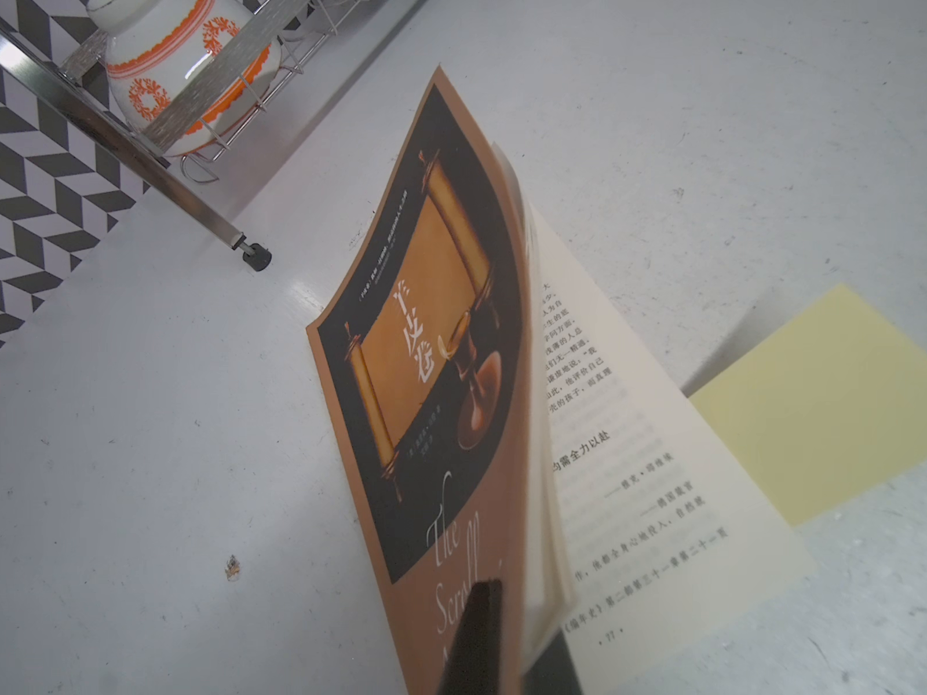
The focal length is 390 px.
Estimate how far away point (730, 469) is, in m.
0.145
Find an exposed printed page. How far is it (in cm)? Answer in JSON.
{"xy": [684, 546], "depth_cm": 14.2}
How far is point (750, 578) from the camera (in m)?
0.133
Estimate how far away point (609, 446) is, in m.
0.161
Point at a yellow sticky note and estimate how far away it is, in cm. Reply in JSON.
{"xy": [835, 406], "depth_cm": 14.1}
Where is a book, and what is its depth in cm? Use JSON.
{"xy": [445, 351], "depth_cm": 19.8}
